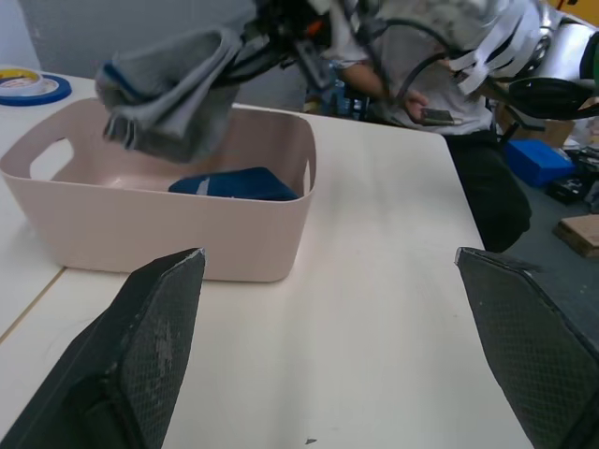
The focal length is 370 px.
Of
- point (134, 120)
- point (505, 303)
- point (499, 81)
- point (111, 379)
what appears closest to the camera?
point (111, 379)

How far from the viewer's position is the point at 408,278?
348 mm

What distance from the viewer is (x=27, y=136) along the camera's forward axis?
0.284m

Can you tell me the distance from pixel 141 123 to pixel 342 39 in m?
0.149

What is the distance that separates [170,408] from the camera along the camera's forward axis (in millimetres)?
74

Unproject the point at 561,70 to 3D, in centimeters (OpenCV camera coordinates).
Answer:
(22.1, -13.0, 30.8)

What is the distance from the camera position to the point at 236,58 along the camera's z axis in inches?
10.10

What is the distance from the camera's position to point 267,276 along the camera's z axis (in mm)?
315

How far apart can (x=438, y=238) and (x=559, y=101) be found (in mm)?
166

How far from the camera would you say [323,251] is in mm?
363

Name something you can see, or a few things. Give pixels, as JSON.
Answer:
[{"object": "container", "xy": [168, 234]}]

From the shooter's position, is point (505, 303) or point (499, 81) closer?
point (505, 303)

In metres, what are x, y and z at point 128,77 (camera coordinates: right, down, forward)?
(-0.112, -0.096, 0.238)

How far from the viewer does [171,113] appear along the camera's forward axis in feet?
0.821

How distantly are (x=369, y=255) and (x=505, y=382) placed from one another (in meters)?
0.290

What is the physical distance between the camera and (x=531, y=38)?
0.310 metres

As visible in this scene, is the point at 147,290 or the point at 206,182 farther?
the point at 206,182

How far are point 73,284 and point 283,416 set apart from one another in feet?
0.647
